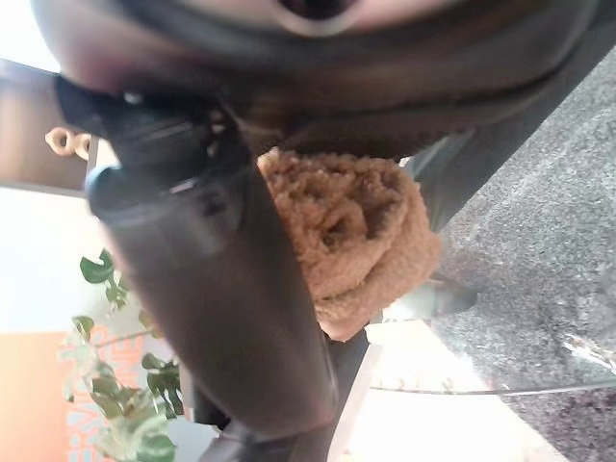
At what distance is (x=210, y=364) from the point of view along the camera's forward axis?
0.257ft

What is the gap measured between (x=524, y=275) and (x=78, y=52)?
0.682m

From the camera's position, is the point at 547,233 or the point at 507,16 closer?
the point at 507,16

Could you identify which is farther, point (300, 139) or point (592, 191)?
point (592, 191)

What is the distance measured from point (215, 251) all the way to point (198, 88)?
0.102 feet

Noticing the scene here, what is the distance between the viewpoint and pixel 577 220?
48.6cm

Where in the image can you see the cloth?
(357, 231)

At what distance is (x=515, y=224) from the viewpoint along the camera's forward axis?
1.880ft

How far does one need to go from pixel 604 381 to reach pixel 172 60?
652mm

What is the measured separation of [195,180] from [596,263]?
632 millimetres

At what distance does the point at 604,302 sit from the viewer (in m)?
0.446

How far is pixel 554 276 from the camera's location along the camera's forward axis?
50.8cm

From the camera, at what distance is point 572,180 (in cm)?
49.7

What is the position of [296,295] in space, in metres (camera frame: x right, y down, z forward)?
(-0.003, 0.015, 0.082)

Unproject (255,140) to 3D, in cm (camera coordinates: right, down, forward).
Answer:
(-1.2, -2.3, 6.7)

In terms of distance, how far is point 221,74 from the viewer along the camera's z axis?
0.049 meters

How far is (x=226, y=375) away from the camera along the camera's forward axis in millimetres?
83

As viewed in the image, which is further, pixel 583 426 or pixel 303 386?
pixel 583 426
